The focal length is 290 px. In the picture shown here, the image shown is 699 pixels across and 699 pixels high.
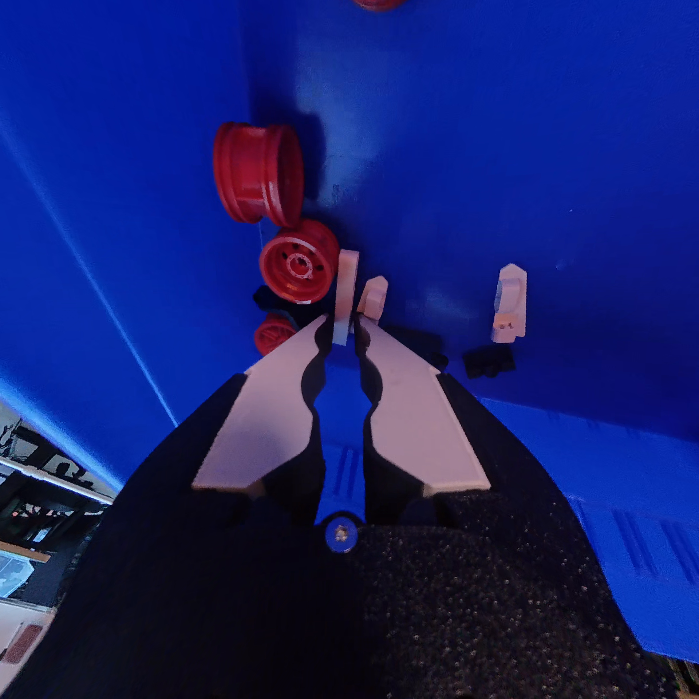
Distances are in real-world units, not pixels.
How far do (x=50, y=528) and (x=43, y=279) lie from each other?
10.403ft

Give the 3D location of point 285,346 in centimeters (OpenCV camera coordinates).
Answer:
(-2.4, -0.1, 11.0)

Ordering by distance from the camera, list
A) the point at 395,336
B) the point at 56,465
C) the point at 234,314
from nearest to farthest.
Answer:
the point at 234,314 → the point at 395,336 → the point at 56,465

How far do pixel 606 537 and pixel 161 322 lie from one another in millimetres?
208

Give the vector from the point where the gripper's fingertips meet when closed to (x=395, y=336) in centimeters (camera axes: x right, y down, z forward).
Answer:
(2.5, 0.7, 0.4)

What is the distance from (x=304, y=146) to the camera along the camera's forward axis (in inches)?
4.20

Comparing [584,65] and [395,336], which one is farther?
[395,336]

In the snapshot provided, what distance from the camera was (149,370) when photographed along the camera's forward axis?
0.09 m

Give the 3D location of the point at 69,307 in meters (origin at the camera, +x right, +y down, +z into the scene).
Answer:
(-0.063, -0.009, 0.066)

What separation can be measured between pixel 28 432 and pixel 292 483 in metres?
3.47

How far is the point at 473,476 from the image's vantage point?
66 mm

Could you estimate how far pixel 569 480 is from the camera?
153 millimetres

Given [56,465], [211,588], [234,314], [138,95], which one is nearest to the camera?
[211,588]

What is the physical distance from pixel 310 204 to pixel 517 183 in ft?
0.25

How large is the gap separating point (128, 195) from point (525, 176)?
120 mm

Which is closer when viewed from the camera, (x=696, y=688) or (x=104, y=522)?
(x=104, y=522)

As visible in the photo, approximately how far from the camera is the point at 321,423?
15.9 cm

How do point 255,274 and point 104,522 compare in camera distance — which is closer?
point 104,522

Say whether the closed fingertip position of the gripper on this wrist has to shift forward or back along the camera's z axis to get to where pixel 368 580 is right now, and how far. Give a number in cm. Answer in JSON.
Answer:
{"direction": "back", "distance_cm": 10.6}

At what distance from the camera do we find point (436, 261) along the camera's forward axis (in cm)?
12.7

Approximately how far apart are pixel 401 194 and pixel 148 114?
3.14 inches

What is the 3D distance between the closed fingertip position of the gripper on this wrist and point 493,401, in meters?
0.10

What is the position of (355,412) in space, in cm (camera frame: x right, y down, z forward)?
(0.3, 3.6, 16.7)

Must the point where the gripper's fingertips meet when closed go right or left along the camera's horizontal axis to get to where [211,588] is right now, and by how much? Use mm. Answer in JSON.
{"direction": "left", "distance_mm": 21}

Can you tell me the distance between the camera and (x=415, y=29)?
8.2cm

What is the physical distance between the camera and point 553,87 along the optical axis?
0.280 feet

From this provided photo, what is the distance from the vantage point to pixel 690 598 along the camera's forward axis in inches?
4.89
